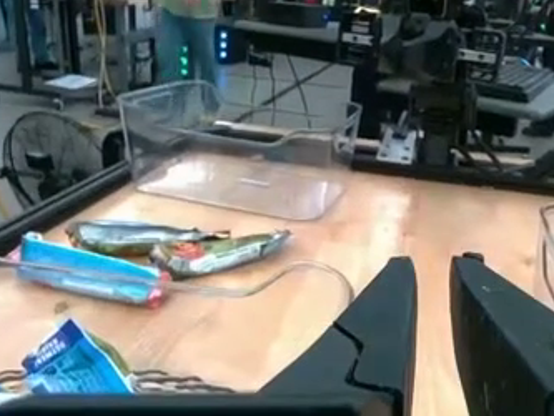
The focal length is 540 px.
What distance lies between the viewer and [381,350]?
0.216 feet

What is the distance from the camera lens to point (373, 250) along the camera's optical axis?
541 millimetres

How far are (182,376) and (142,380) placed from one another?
2.4 centimetres

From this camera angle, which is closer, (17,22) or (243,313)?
(243,313)

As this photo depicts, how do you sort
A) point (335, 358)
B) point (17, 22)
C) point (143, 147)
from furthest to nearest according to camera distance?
point (17, 22) → point (143, 147) → point (335, 358)

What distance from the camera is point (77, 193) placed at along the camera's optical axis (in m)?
0.613

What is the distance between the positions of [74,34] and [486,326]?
4129 mm

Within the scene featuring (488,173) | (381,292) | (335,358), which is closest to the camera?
(335,358)

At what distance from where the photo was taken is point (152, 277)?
45.3 cm

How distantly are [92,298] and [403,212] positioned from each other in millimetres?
348

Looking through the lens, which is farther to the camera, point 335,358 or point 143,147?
point 143,147

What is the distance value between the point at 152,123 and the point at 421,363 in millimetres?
431

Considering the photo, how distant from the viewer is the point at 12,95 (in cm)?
402.9

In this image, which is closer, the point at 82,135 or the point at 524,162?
the point at 524,162

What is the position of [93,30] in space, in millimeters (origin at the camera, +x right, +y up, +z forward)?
(-1207, 1197, 3834)

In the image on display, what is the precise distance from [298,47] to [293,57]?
0.126ft

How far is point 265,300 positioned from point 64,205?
255mm

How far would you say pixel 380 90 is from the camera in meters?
1.082

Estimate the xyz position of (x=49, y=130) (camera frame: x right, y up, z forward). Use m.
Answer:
(-0.749, 0.264, 1.961)

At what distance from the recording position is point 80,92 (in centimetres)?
368.4

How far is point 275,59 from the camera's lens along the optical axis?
153.0cm

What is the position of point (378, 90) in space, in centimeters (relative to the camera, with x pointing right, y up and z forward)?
(20.9, 24.2, 108.4)

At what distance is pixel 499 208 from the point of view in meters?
0.656
